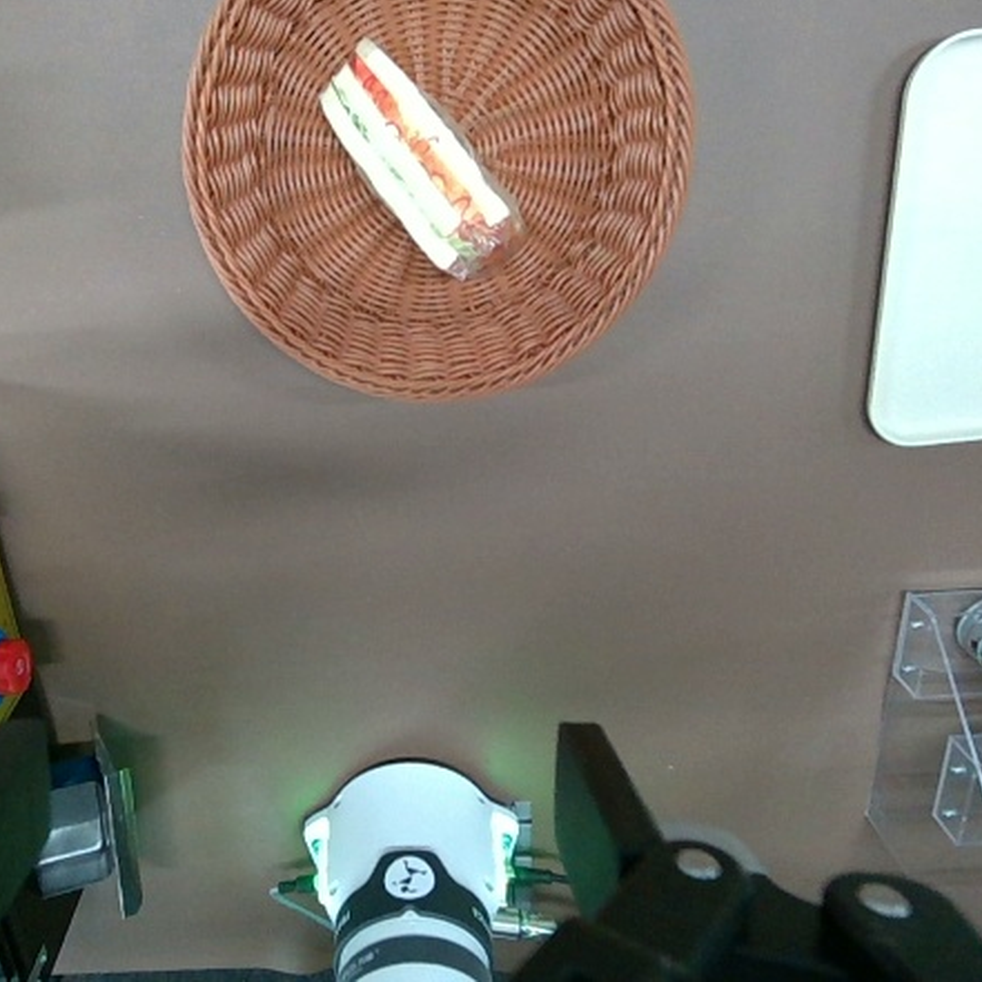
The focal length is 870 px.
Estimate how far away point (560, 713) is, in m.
0.72
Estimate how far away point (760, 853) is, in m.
0.78
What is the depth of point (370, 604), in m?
0.68
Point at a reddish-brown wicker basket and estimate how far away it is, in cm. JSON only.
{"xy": [303, 292], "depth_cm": 56.4}
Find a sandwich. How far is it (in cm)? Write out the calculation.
Pixel: (417, 161)
Edge pixels: (375, 188), (453, 128)
Apparent size = √((453 - 375)² + (188 - 128)²) = 98 px
Actual size ≈ 5.1 cm
Depth = focal length · actual size / apparent size = 870 · 5.1 / 98 = 45.3 cm
